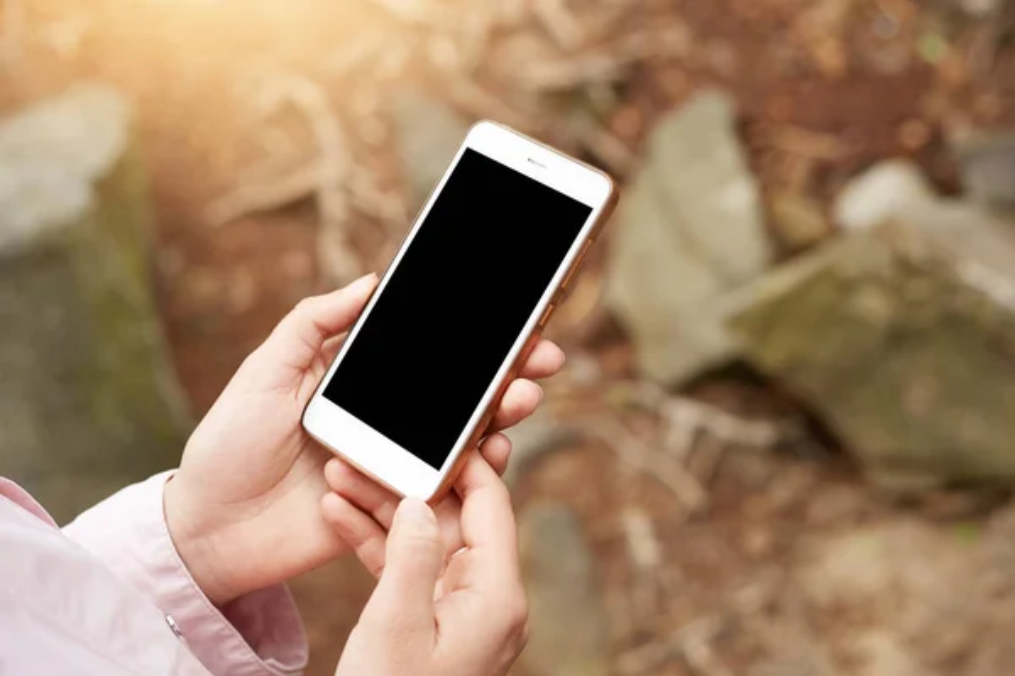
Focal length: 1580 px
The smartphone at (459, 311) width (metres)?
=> 0.061 m
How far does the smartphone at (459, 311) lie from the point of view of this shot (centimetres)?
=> 60.6 cm
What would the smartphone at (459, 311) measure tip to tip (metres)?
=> 0.142 m
